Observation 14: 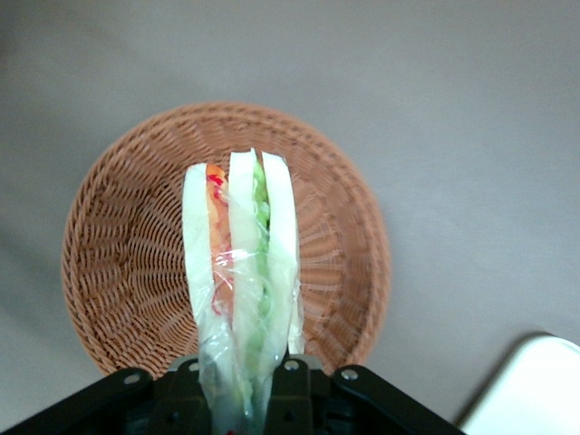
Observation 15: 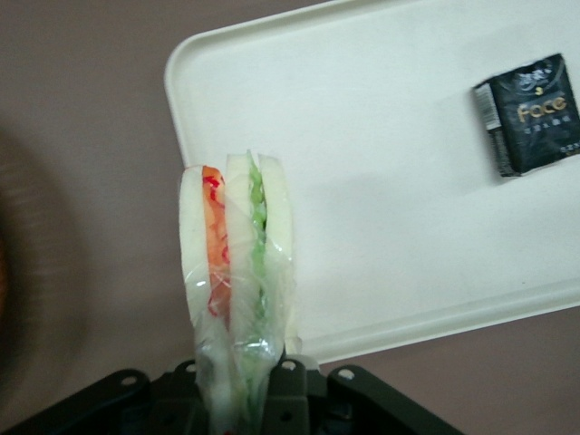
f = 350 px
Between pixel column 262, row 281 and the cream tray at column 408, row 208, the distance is 0.18 m.
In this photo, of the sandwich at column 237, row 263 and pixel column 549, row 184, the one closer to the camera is the sandwich at column 237, row 263.
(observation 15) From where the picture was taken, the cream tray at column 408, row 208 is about 0.28 m away.
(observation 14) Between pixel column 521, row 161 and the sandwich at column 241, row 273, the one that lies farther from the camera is pixel column 521, row 161.
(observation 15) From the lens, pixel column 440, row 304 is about 0.28 m away.
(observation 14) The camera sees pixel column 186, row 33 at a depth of 0.35 m.
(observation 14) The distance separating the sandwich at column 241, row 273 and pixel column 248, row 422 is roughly 0.05 m.
